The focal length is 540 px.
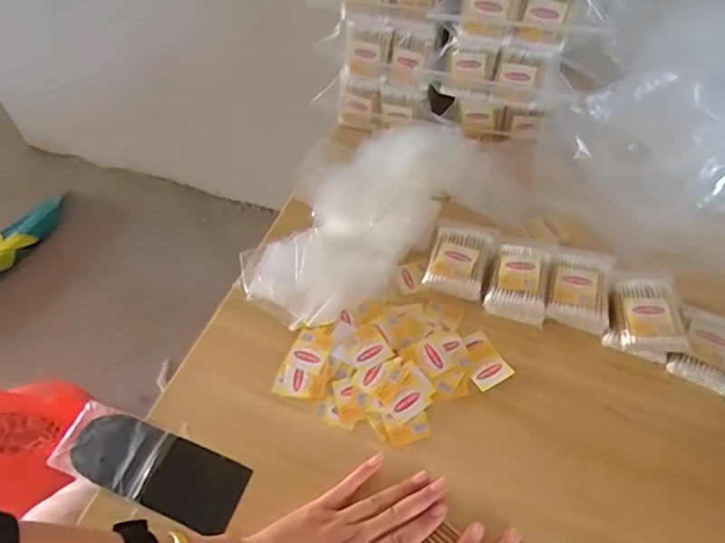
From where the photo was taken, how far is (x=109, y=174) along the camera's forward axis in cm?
144.3

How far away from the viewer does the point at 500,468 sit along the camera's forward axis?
1.557 ft

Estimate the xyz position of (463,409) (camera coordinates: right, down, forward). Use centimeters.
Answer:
(9.4, 12.9, 50.6)

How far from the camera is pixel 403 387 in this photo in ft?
1.697

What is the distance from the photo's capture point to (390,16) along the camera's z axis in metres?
0.627

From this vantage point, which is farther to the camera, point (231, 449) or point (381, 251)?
point (381, 251)

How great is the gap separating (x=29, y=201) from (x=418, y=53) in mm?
1288

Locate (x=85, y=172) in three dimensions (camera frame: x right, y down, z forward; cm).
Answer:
(-74.3, -26.6, 145.5)

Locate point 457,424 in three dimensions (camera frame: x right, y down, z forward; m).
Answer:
(0.087, 0.141, 0.498)

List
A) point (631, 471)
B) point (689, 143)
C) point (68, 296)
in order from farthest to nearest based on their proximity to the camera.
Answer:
point (68, 296)
point (689, 143)
point (631, 471)

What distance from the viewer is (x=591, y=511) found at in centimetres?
45.2

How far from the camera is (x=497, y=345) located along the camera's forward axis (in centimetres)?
54.4

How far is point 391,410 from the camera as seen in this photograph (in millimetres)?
506

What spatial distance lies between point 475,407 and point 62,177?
136.2 cm

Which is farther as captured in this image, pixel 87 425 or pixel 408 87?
pixel 408 87

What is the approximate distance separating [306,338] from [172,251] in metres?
0.812

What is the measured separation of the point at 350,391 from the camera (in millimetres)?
518

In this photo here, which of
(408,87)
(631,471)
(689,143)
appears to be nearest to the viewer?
(631,471)

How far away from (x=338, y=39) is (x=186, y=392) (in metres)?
0.453

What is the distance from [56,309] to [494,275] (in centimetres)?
105.5

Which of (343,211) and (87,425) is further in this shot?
(343,211)

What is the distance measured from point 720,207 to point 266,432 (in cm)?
54.5

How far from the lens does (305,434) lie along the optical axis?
0.500 meters
